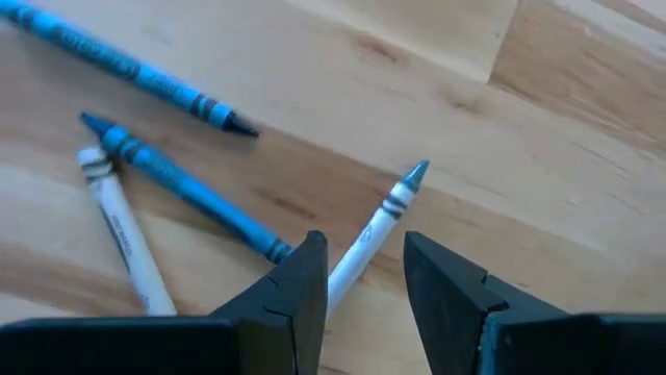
To group a napkin with the blue-tipped crayon @ (33, 20), which side of the photo, right or left, should it be placed on?
Answer: Left.
Which way should the wrist camera pan, left or right, to bring the blue-tipped crayon @ (33, 20) to the middle of the image?
Answer: Left.
